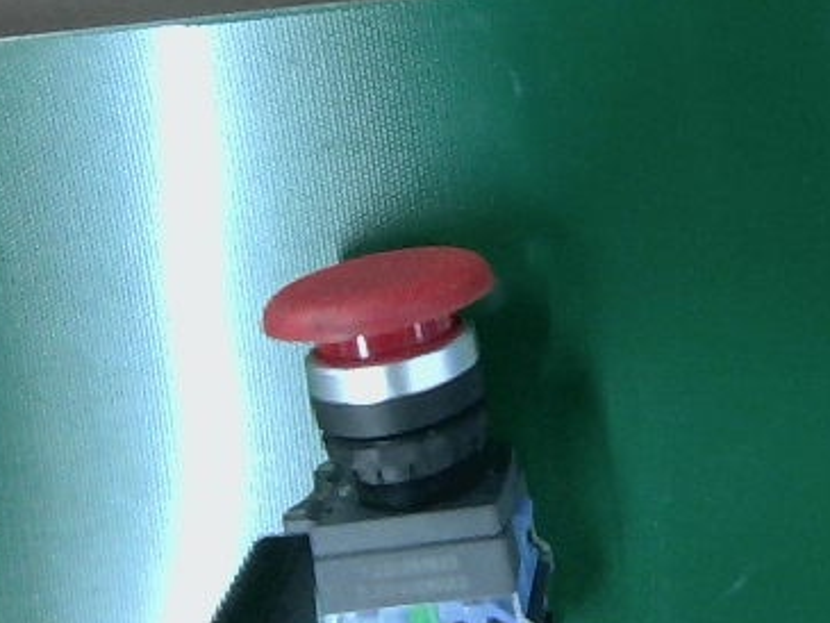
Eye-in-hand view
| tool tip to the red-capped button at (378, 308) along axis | 17 millimeters. |
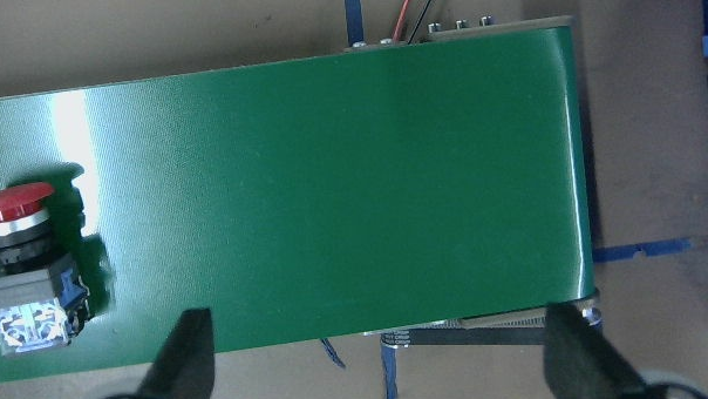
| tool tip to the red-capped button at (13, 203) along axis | 107 millimeters. |
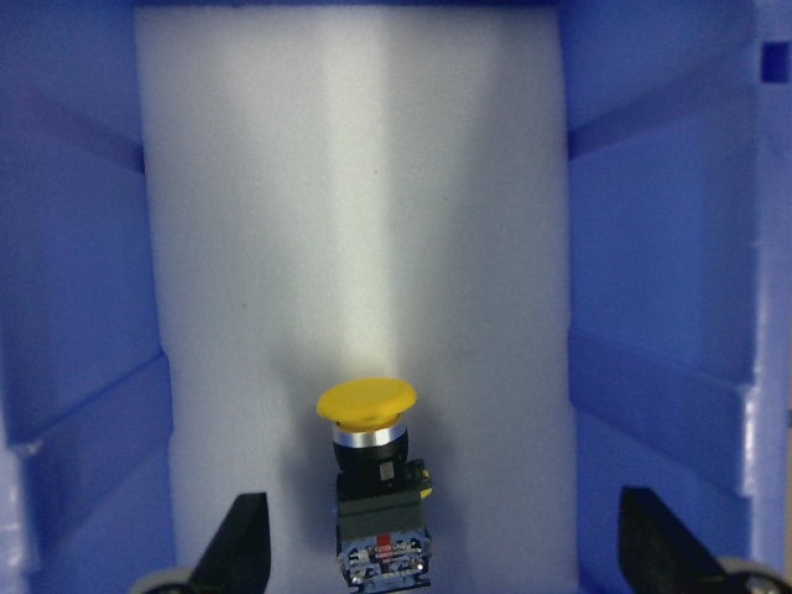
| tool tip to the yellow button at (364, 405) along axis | 58 millimeters. |
